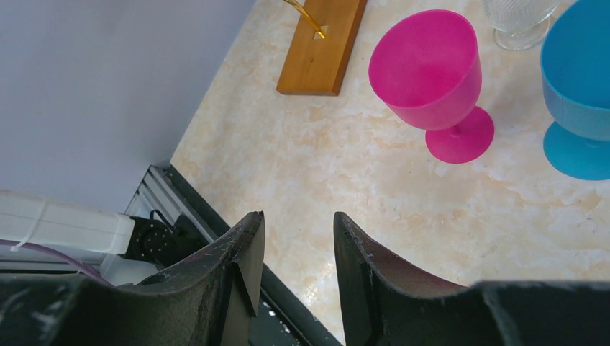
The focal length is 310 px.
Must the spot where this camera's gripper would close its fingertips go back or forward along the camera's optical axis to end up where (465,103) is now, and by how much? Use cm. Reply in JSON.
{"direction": "forward", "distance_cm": 9.3}

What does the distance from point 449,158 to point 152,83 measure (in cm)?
61.5

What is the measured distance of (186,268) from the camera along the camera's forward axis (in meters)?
0.08

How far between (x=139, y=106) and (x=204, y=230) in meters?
0.33

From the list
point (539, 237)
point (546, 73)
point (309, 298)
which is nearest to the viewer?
point (546, 73)

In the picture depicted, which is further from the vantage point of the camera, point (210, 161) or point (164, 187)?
point (164, 187)

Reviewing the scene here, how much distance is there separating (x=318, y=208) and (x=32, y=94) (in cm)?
55.4

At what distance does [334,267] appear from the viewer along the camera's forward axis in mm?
414

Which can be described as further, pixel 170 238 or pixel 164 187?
pixel 164 187

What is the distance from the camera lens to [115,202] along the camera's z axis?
73.8cm

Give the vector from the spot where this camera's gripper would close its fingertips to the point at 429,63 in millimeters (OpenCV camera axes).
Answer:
(120, -124, 140)

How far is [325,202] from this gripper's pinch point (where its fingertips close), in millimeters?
302

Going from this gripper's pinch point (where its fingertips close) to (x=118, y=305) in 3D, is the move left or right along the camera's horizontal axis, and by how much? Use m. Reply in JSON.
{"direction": "left", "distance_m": 0.019}

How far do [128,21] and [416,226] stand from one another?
63.5cm

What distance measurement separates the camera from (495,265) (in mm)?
313

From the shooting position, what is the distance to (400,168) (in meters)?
0.40

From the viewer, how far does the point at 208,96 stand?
2.287 ft

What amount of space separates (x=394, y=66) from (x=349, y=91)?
0.20 m

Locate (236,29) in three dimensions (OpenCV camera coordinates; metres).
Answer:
(-0.162, -0.343, 0.729)

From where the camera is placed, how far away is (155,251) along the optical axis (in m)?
0.46

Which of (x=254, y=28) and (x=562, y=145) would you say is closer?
(x=562, y=145)

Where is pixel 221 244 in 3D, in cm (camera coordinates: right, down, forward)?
(-2.7, 2.2, 10.0)

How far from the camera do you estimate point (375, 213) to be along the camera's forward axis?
0.40 m

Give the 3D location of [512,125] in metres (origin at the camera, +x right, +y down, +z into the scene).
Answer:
(0.227, -0.055, 0.337)

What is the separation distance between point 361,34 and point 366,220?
0.29 m

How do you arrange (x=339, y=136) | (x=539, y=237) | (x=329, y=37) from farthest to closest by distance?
1. (x=329, y=37)
2. (x=339, y=136)
3. (x=539, y=237)

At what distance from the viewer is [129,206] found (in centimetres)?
76.1
